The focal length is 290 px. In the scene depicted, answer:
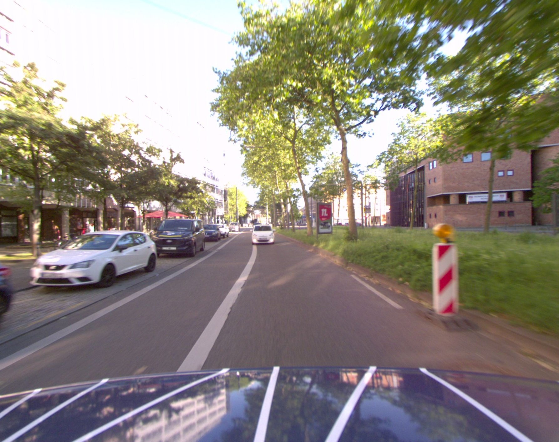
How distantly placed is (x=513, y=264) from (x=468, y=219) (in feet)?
168

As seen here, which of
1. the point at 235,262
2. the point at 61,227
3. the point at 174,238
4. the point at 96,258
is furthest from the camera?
the point at 61,227

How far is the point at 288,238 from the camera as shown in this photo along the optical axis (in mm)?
26215

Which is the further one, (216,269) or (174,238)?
(174,238)

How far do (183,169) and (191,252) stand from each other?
41869mm

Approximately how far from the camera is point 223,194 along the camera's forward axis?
75.6 meters

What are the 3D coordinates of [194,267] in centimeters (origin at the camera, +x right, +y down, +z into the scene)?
(-345, 187, 1138)

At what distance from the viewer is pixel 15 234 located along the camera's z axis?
25.3 m

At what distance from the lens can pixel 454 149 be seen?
14.5ft

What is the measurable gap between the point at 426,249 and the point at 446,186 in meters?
48.6

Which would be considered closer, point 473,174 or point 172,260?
point 172,260

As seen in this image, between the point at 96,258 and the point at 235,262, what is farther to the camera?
the point at 235,262

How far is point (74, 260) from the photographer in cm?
695

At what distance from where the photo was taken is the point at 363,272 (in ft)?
26.8

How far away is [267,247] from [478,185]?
45.3 metres

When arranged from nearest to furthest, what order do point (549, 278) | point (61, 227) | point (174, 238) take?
point (549, 278) < point (174, 238) < point (61, 227)

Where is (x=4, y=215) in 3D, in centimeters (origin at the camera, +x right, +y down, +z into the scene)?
(-2368, -43, 2429)

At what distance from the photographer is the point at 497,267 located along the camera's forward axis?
568 centimetres

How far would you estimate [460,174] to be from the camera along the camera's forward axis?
49136 millimetres

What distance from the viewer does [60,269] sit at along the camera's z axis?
6583 millimetres

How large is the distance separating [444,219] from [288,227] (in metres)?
29.7

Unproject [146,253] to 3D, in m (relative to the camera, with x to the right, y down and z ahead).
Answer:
(-4.42, 1.07, 9.40)

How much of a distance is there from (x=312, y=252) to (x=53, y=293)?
34.7 feet
